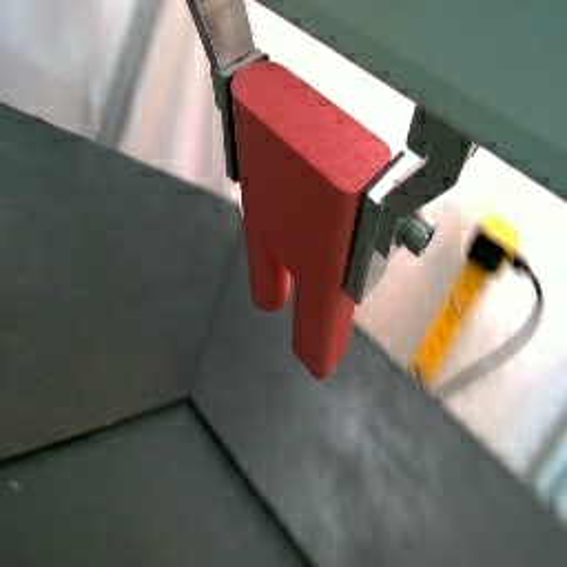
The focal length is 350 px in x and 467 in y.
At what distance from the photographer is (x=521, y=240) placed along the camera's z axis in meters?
0.45

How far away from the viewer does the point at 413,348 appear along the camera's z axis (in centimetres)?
50.1

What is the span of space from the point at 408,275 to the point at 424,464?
20.2cm

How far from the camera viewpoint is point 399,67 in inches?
2.64

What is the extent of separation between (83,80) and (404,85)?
0.91 meters

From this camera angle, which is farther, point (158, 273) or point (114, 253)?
point (158, 273)

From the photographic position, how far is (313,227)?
11.7 cm

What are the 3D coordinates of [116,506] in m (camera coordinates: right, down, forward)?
(-0.130, 0.133, 0.277)

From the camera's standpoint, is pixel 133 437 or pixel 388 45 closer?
pixel 388 45

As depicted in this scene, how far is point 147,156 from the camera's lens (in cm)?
79.3

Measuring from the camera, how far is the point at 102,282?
329mm

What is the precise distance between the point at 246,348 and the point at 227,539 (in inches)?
6.70

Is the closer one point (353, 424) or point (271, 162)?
point (271, 162)

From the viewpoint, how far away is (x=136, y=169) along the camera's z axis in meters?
0.38

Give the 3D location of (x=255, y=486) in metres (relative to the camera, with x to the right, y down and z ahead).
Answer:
(-0.023, 0.160, 0.367)

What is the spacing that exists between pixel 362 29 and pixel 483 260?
0.43 metres

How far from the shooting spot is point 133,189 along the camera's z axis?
0.37 m

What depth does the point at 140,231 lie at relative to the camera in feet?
1.23

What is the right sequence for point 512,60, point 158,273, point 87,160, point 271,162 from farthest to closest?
point 158,273
point 87,160
point 271,162
point 512,60

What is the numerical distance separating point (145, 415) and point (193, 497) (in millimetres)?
83

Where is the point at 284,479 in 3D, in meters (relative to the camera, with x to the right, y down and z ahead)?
(0.008, 0.155, 0.369)

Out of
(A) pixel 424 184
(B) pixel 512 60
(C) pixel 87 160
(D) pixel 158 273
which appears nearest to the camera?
(B) pixel 512 60

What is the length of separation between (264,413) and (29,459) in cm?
22.4
